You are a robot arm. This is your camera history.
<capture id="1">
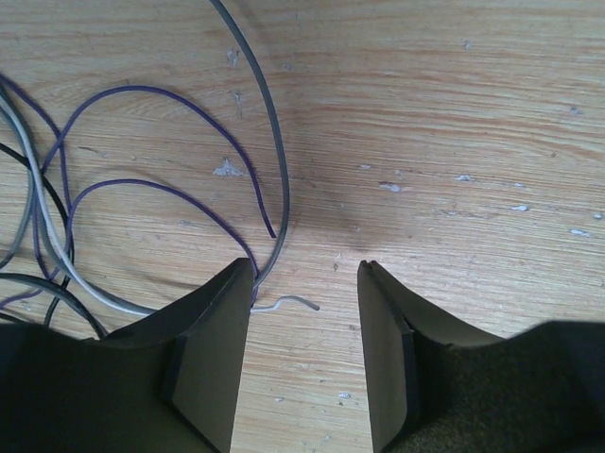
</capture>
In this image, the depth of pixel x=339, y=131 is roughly 14 cm.
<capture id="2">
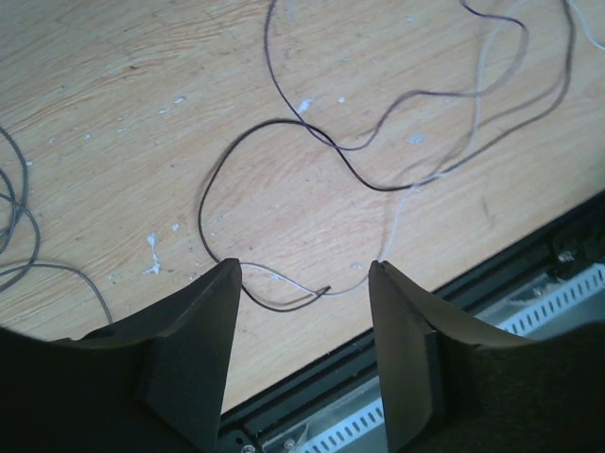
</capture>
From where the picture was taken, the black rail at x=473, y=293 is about 43 cm away.
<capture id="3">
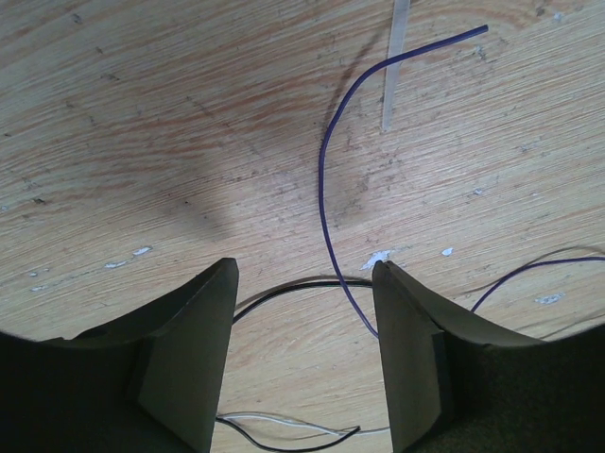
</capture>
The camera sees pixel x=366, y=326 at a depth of 21 cm.
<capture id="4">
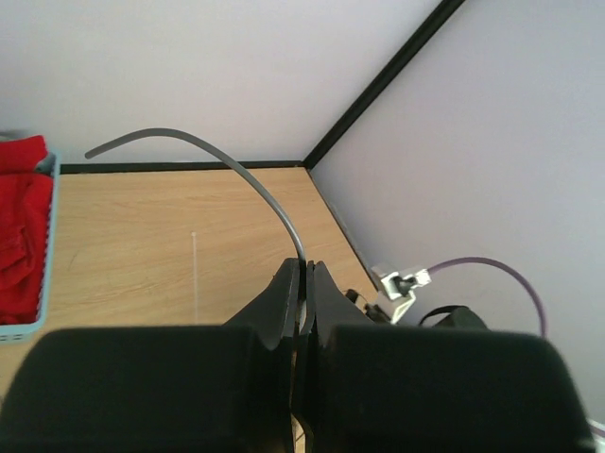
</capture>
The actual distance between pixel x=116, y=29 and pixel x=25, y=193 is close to 26 cm.
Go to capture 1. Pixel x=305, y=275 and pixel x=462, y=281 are 7 cm apart.
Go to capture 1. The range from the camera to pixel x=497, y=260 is 15 cm.
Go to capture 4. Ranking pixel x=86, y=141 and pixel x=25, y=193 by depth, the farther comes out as pixel x=86, y=141.
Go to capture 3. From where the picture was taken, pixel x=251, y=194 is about 15 cm away.
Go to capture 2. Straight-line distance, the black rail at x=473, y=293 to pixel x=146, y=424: 43 cm.
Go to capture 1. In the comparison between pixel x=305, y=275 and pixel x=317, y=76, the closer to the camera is pixel x=317, y=76.
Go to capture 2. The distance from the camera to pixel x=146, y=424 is 7 cm.
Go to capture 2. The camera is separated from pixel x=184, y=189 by 33 cm.
